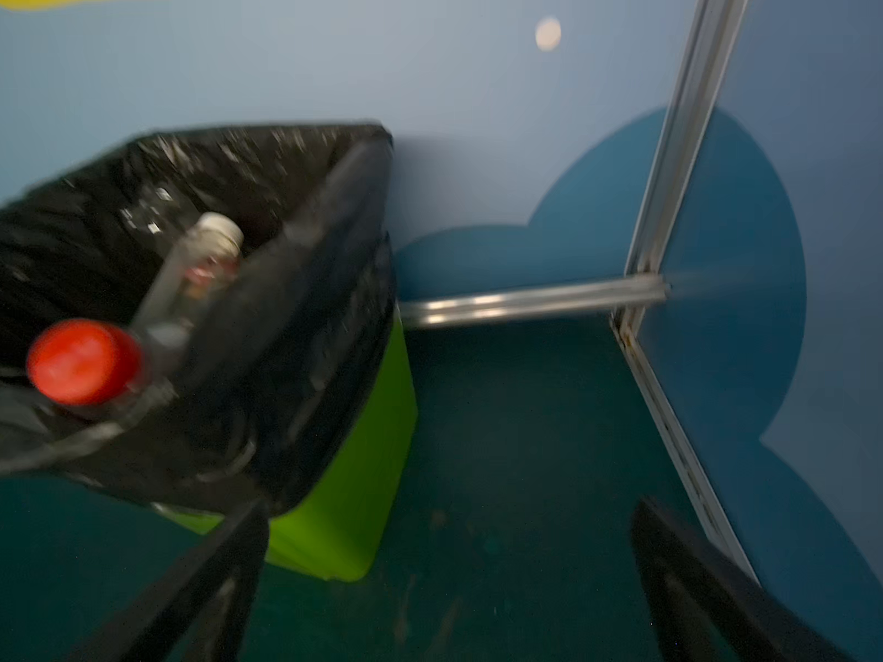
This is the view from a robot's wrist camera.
[INFO] gap fingertips the white cap (centimeters): 41.3
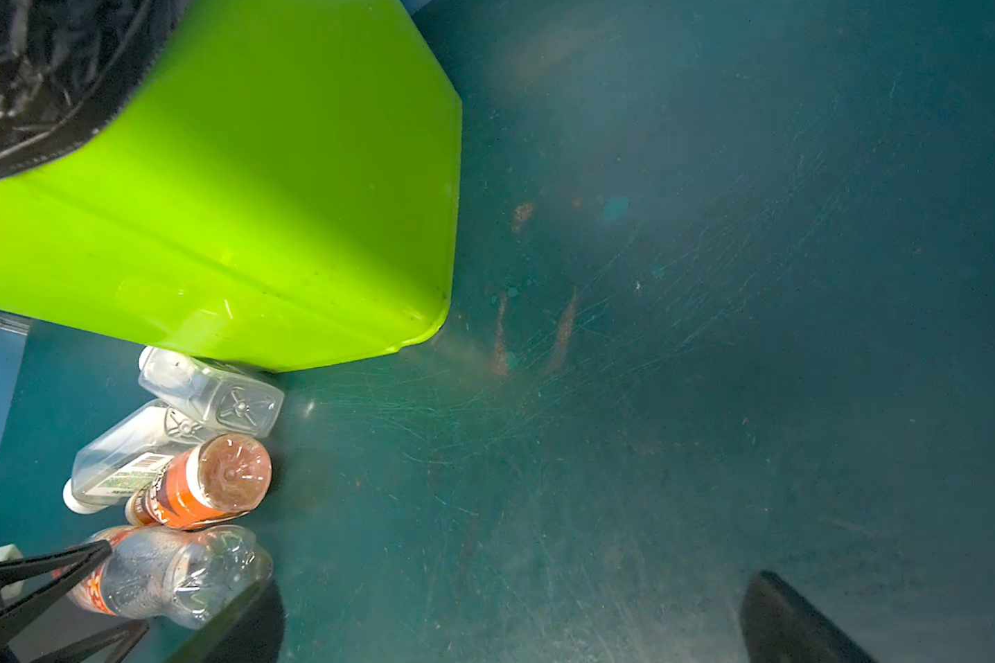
[INFO] gap fingertips the bottle at (172,575) (centimeters): 33.4
